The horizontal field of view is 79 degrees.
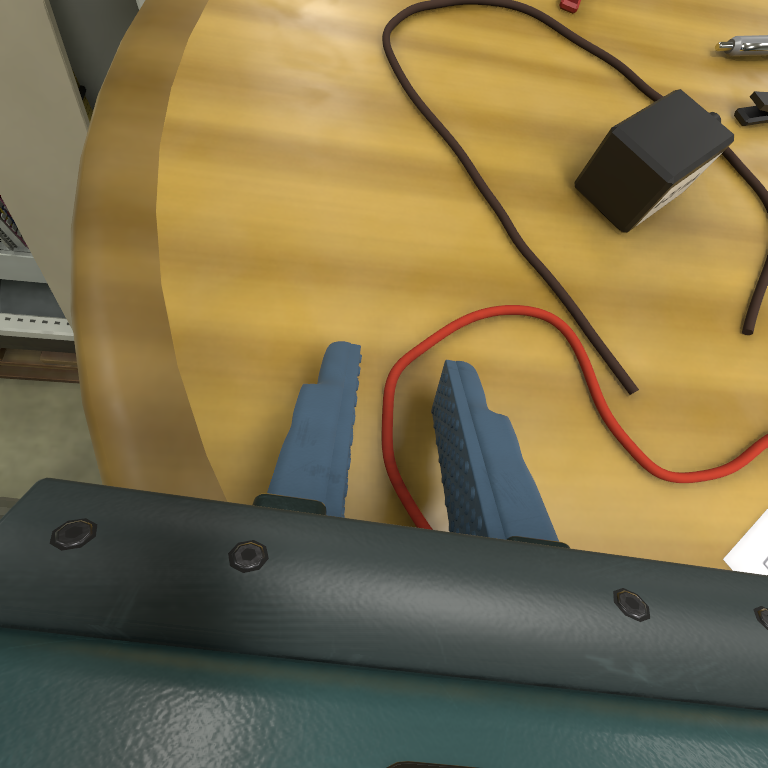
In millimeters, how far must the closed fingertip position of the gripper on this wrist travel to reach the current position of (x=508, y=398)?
51

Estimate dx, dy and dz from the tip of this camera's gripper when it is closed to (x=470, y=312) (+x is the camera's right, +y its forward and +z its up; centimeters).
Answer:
(3.1, 3.7, 2.7)

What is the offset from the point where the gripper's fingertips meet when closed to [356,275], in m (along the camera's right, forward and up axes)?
(-0.016, 0.036, 0.042)

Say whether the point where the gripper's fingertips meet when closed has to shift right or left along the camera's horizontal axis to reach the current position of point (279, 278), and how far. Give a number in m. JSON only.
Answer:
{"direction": "left", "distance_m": 0.046}

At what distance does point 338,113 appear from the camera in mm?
219

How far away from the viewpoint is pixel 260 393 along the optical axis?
0.17 metres

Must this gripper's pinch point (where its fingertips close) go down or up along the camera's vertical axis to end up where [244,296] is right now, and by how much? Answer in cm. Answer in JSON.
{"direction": "up", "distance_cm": 3.2}

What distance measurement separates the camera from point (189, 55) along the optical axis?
0.720ft

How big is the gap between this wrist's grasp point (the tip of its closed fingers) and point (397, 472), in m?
0.03

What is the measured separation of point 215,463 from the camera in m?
0.15

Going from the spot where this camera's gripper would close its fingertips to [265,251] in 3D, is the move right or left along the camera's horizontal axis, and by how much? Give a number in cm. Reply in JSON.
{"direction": "left", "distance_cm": 5.2}

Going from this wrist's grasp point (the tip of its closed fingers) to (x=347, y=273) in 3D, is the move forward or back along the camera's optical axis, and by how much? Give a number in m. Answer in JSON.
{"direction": "forward", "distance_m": 0.035}

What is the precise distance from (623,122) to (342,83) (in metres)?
0.13

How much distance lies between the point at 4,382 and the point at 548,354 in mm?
1495

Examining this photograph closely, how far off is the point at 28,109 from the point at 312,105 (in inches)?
20.31

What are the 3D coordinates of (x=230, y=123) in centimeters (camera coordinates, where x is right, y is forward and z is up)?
(-6.9, 20.8, 11.7)

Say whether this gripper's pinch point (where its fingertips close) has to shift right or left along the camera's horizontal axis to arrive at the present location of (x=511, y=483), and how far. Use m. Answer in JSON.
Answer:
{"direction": "right", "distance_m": 0.023}

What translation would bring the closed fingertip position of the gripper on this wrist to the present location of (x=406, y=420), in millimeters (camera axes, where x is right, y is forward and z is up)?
(4, 16, -15)

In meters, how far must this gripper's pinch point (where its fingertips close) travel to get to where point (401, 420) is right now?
0.02

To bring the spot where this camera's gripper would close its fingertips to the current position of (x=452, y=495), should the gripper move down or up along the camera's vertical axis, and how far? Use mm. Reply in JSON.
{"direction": "down", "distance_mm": 29}
